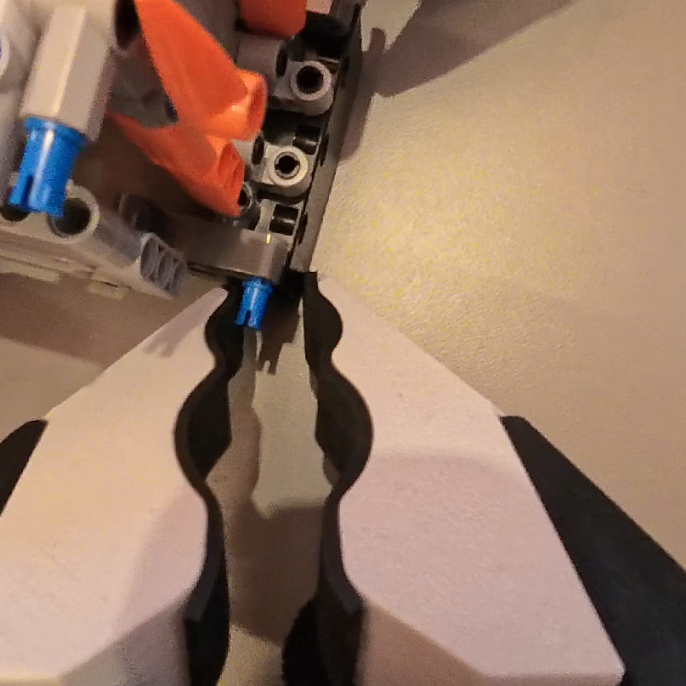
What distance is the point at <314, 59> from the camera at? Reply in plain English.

The camera depth at the point at <314, 59> is 12.7 cm.

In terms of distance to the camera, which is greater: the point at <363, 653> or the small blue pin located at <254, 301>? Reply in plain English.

For the point at <363, 653> versus the small blue pin located at <254, 301>, the deeper object is the small blue pin located at <254, 301>.

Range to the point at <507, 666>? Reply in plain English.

From the lens, the point at <507, 666> is about 6.5 cm away.

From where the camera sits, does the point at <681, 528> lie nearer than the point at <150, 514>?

No.

